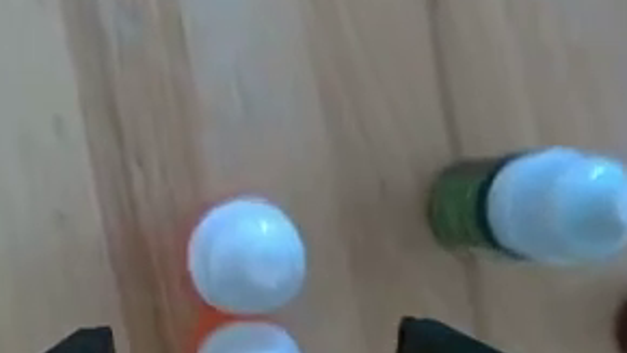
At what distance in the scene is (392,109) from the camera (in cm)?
14.5

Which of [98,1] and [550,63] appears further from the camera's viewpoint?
[550,63]

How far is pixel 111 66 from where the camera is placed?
0.133 meters

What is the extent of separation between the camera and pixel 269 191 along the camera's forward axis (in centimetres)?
13.9

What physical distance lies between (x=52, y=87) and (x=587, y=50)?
10.8 cm

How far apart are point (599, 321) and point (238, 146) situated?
83 mm

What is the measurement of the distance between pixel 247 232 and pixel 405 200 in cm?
5.5

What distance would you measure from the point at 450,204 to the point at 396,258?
1.7 cm

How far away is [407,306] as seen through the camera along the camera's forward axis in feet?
0.476

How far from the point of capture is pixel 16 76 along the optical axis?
0.421 ft

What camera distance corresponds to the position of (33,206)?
0.128m

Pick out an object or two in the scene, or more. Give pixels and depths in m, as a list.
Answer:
- orange bottle (245, 260): 0.095 m
- green bottle (507, 208): 0.116 m

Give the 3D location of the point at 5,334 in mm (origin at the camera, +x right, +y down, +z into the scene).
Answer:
(-59, 30, 126)

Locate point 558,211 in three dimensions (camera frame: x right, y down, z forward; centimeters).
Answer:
(3.5, 0.5, 10.9)

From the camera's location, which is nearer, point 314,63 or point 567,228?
point 567,228

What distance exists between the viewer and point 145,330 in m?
0.133

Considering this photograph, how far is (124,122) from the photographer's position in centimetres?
13.3

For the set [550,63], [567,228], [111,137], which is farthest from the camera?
[550,63]
